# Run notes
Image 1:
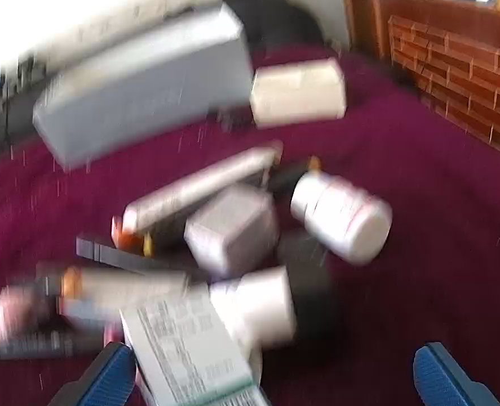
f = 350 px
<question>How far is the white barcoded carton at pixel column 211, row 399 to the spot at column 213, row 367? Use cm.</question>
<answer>1.1 cm</answer>
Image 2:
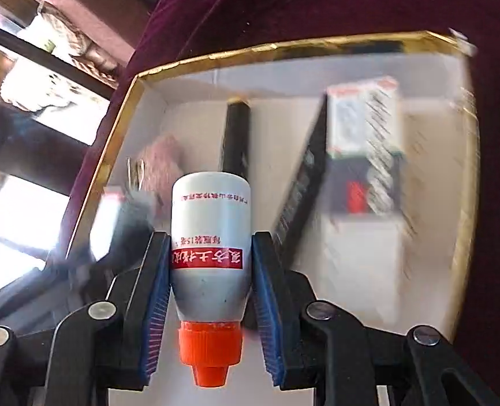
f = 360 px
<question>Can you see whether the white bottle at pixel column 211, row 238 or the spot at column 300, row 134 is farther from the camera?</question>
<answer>The spot at column 300, row 134</answer>
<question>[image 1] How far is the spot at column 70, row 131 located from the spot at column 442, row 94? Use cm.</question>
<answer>98.2 cm</answer>
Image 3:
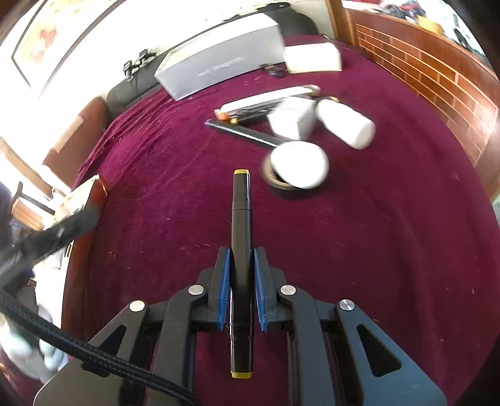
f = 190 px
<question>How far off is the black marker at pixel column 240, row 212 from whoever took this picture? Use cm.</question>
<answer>12.7 cm</answer>
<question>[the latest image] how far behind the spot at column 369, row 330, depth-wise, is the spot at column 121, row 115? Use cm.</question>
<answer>57.3 cm</answer>
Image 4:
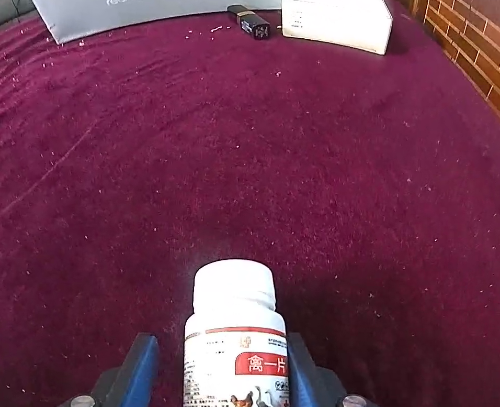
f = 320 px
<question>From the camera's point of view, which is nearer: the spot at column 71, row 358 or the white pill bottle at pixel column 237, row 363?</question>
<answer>The white pill bottle at pixel column 237, row 363</answer>
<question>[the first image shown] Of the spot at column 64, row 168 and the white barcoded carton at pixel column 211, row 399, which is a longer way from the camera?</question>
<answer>The spot at column 64, row 168</answer>
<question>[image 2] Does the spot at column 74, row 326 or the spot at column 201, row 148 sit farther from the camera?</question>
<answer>The spot at column 201, row 148</answer>
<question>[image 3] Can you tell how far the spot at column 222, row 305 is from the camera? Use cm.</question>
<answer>7.1 cm</answer>
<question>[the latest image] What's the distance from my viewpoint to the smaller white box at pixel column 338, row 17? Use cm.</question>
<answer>25.6 cm</answer>
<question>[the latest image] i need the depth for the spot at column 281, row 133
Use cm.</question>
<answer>19.6 cm</answer>
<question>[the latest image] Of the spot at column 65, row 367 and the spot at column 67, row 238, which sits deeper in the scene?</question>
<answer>The spot at column 67, row 238</answer>
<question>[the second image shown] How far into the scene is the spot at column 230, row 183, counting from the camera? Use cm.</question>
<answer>11.6 cm</answer>
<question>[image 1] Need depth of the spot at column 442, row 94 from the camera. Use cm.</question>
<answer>90.4 cm</answer>
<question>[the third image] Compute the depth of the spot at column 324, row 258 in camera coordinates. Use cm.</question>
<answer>13.5 cm</answer>
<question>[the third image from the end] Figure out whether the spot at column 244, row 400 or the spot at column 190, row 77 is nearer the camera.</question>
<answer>The spot at column 244, row 400</answer>
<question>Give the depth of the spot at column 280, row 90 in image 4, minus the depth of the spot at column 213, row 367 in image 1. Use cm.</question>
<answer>12.0 cm</answer>
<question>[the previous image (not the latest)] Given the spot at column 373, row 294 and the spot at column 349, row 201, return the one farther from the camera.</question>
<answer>The spot at column 349, row 201</answer>
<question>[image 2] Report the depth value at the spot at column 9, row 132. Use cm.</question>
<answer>53.3 cm</answer>
